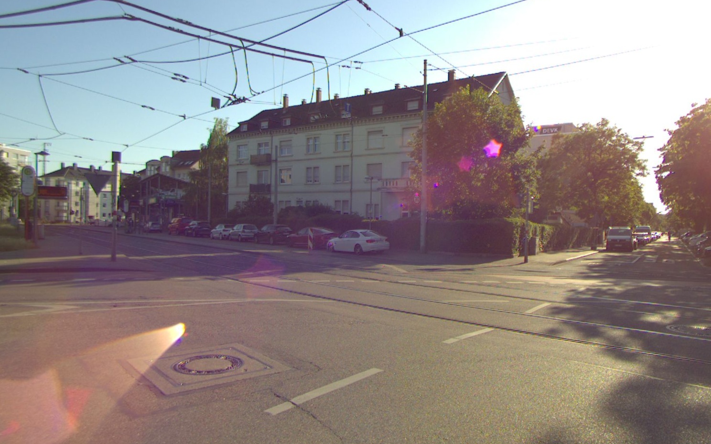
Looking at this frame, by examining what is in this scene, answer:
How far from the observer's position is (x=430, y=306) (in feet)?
28.7

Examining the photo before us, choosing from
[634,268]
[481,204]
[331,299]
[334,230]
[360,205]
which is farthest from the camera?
[360,205]

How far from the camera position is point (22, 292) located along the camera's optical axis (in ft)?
30.4

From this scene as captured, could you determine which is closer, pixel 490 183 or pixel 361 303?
pixel 361 303

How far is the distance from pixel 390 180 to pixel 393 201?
262 cm

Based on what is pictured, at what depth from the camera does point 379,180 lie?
4977cm

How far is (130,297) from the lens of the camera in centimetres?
910

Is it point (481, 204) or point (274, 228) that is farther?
point (274, 228)

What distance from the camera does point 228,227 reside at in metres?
43.0

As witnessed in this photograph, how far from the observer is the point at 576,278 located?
14.3m

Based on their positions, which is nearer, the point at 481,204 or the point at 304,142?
the point at 481,204

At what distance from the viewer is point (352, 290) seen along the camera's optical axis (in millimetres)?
10828

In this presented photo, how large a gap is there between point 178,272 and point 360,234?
45.7 ft

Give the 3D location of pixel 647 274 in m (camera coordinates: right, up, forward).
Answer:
(9.94, -1.73, 15.87)

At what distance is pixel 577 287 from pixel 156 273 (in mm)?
11378

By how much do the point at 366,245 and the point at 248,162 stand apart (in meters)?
40.5

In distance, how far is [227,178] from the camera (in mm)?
65232

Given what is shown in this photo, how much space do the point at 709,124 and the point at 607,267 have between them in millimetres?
8023

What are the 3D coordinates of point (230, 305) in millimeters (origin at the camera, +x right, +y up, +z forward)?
(-2228, -1426, 8436)

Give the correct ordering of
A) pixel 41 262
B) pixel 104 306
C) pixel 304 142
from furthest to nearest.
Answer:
pixel 304 142
pixel 41 262
pixel 104 306

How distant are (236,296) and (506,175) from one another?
82.7 feet

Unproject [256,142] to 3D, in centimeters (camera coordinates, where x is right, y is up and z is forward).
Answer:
(-1312, 1008, 6251)

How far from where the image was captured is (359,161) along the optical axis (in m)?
53.2
